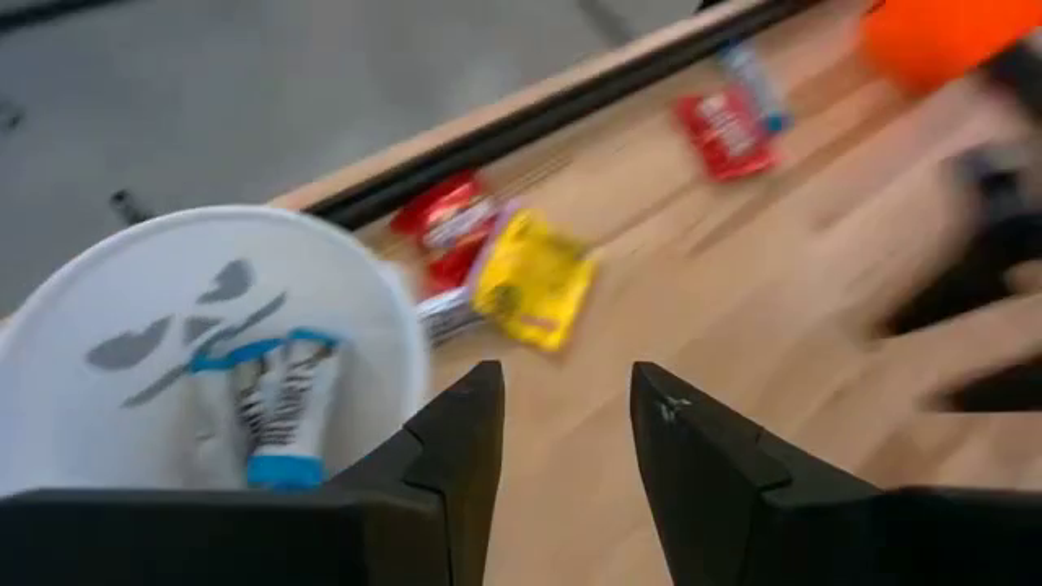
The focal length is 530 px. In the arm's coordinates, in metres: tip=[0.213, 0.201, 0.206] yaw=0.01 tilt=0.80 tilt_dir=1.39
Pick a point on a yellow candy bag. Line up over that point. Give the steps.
Yellow candy bag: at (533, 269)
Going straight down, the gripper lands at: (474, 485)
Offset right in the picture ≈ 0.032 m
Offset up in the picture ≈ 0.133 m
Picture right, in the arm's axes = (cos(yaw), sin(yaw)) = (cos(0.01), sin(0.01)) = (1.000, 0.010)
Picture up, in the arm's axes = (-sin(yaw), cos(yaw)) = (-0.010, 1.000)
Move = offset right × picture right + offset up × picture up = 0.032 × (1.000, 0.010) + 0.133 × (-0.010, 1.000) = (0.031, 0.133) m
Target = tip + move = (0.213, 0.201) + (0.031, 0.133) = (0.244, 0.334) m
Length of the move = √(0.031² + 0.133²) = 0.137 m
Already lined up (within 0.02 m)? 0.137 ≥ 0.02, so no
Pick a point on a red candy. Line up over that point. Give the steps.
Red candy: at (718, 116)
Going straight down, the gripper lands at: (474, 485)
Offset right in the picture ≈ 0.192 m
Offset up in the picture ≈ 0.290 m
Picture right, in the arm's axes = (cos(yaw), sin(yaw)) = (cos(0.01), sin(0.01)) = (1.000, 0.010)
Picture up, in the arm's axes = (-sin(yaw), cos(yaw)) = (-0.010, 1.000)
Move = offset right × picture right + offset up × picture up = 0.192 × (1.000, 0.010) + 0.290 × (-0.010, 1.000) = (0.189, 0.292) m
Target = tip + move = (0.213, 0.201) + (0.189, 0.292) = (0.402, 0.493) m
Length of the move = √(0.189² + 0.292²) = 0.348 m
Already lined up (within 0.02 m)? 0.348 ≥ 0.02, so no
